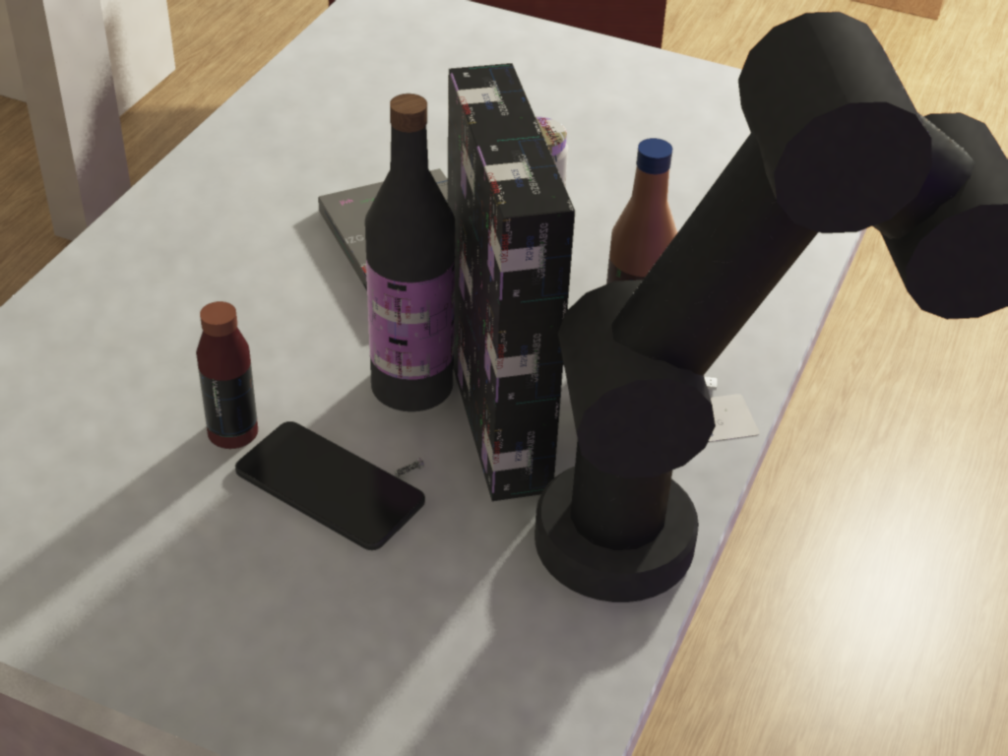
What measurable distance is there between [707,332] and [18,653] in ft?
1.895

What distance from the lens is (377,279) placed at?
127.8 centimetres

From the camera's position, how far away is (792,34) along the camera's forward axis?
38.94 inches

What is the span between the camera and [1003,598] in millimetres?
2244

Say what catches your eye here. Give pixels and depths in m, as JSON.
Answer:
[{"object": "box", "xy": [507, 277], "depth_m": 1.125}, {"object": "phone", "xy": [331, 484], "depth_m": 1.288}]

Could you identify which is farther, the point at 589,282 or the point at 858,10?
the point at 858,10

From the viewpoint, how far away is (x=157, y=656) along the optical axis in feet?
3.811

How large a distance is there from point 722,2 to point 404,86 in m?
1.955

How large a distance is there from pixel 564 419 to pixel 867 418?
127.8 cm

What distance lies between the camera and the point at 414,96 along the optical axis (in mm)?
1200

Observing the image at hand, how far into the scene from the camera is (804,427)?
8.199 ft

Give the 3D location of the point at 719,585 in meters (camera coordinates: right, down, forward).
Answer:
(0.319, 0.308, 2.246)

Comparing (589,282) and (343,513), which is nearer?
(343,513)

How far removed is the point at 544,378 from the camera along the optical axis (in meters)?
1.204

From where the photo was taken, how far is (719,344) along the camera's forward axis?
3.512 ft

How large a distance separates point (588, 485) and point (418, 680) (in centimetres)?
19.8

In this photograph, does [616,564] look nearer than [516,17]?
Yes

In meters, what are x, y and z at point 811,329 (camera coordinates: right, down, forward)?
(0.299, -0.047, 1.471)
